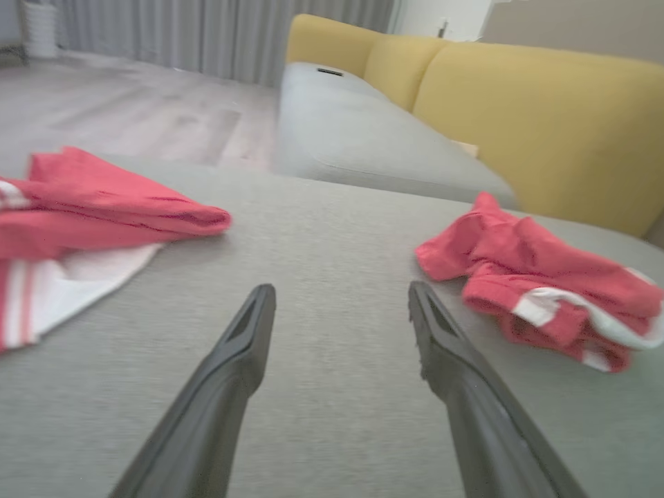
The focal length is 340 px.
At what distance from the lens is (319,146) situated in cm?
77.5

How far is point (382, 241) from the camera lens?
35.5 centimetres

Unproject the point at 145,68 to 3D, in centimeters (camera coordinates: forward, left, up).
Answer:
(312.2, 170.0, 165.2)

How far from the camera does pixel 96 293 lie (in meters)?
0.222

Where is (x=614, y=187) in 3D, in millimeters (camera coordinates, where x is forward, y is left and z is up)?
(738, -640, 140)

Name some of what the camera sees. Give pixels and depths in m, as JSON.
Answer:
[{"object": "crumpled garment", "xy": [541, 283], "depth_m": 0.225}]

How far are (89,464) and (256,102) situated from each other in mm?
2957

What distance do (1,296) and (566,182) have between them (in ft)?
3.141

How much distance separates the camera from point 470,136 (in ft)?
3.854

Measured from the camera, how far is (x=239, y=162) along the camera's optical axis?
1565 mm

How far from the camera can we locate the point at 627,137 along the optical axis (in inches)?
26.92

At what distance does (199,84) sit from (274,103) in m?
0.672

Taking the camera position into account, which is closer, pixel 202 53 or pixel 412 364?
pixel 412 364

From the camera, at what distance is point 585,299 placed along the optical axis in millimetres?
233

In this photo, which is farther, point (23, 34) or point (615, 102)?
point (23, 34)

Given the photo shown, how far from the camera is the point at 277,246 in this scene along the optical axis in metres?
0.310

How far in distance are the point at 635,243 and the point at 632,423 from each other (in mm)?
501
